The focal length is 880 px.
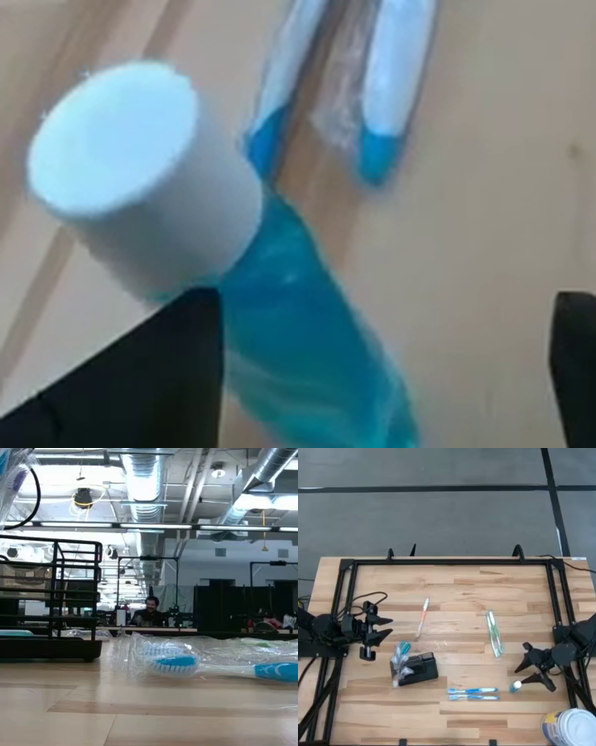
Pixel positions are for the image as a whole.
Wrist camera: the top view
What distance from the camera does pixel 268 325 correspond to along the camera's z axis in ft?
0.375

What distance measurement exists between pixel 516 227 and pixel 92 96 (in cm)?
10.4

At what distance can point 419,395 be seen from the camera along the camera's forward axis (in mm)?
166

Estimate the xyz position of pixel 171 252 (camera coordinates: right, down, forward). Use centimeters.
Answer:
(-1.4, 0.3, 10.0)

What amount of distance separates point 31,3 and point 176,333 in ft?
0.777

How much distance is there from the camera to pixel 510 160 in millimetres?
189

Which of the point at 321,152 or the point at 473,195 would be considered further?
the point at 321,152

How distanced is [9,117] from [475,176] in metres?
0.148

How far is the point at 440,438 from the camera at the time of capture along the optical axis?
0.160 meters

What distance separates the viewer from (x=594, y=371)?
0.296 ft

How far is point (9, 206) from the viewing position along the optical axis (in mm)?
240

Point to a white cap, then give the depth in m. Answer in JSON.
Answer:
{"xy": [150, 185], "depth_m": 0.093}

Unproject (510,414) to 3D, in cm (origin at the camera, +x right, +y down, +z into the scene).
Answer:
(3.8, 3.4, 15.8)

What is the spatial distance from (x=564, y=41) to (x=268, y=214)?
0.121 metres

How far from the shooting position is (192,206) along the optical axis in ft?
0.321

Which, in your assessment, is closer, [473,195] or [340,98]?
[473,195]

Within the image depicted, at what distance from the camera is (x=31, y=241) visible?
0.229m
